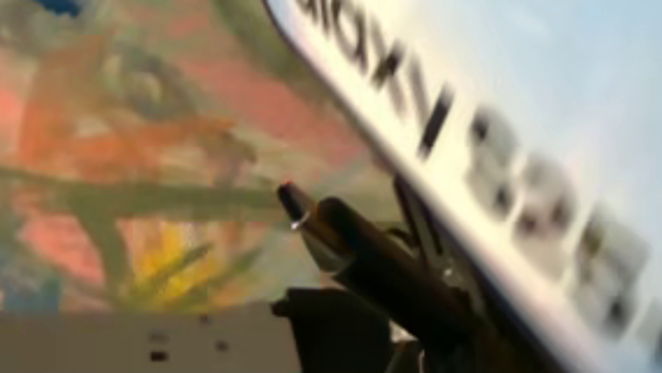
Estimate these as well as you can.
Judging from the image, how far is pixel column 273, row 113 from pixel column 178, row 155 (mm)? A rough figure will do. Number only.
150
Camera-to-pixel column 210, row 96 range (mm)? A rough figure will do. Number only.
1024
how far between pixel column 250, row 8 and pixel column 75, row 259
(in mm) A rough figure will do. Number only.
537
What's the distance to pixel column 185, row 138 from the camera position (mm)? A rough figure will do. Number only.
1074
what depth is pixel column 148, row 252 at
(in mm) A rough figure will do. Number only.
1254
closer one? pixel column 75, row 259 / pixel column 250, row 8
pixel column 250, row 8
